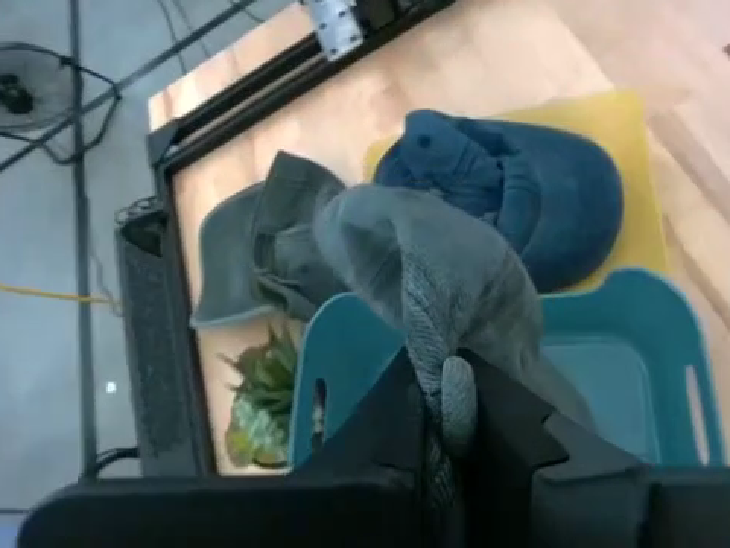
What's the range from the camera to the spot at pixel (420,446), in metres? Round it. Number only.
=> 0.06
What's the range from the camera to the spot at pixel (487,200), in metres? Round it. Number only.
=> 0.39
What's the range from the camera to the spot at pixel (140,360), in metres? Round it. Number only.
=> 1.00
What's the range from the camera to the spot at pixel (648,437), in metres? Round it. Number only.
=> 0.37
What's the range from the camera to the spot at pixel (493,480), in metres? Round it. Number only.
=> 0.07
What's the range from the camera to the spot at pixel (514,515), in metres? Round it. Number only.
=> 0.06
